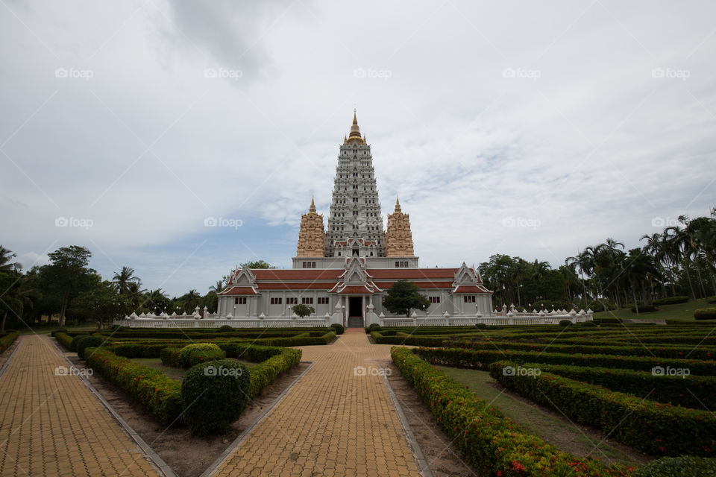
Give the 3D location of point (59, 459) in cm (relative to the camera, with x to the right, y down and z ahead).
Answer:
(-594, 440, 690)

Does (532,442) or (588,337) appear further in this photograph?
(588,337)

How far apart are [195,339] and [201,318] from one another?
50.8 feet

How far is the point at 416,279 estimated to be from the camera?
52.4 meters

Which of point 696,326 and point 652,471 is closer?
point 652,471

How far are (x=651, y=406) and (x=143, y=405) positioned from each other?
13.0 meters

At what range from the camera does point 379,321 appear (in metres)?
37.6

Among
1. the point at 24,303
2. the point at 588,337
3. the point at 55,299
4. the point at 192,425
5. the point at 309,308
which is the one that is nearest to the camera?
the point at 192,425

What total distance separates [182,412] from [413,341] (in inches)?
726

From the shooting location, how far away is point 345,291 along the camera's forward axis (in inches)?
1762

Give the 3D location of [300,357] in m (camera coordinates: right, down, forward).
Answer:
(-3.02, 6.30, 18.39)

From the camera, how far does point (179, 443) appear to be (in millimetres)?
7801

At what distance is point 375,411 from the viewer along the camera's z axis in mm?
9930

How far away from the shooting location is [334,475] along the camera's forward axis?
623cm

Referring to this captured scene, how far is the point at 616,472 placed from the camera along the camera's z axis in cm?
484

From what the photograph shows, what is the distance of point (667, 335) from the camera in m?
19.4

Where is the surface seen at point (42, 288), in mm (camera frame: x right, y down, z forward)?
(-55980, 8922, 61531)

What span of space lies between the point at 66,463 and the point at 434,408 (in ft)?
26.1

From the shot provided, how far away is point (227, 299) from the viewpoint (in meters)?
46.9

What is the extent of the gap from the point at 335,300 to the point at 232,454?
42228 millimetres

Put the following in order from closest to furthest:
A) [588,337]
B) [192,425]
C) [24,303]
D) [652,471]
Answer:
[652,471], [192,425], [588,337], [24,303]

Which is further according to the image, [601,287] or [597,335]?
[601,287]

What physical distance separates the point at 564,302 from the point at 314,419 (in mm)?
75739
